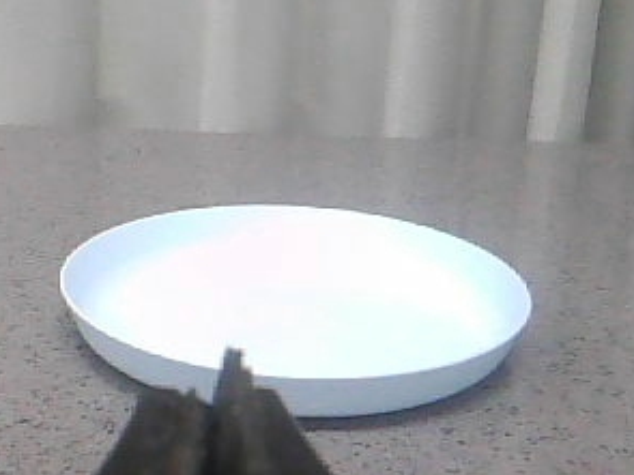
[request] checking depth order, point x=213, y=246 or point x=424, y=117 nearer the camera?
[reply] Point x=213, y=246.
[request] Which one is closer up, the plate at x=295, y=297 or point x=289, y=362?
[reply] Point x=289, y=362.
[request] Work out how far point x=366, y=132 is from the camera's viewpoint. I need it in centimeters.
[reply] Around 77.1 centimeters.
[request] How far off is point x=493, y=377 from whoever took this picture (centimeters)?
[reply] Around 39.5 centimeters.
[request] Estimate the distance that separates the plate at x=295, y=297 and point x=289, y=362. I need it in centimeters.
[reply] Around 6.7 centimeters.
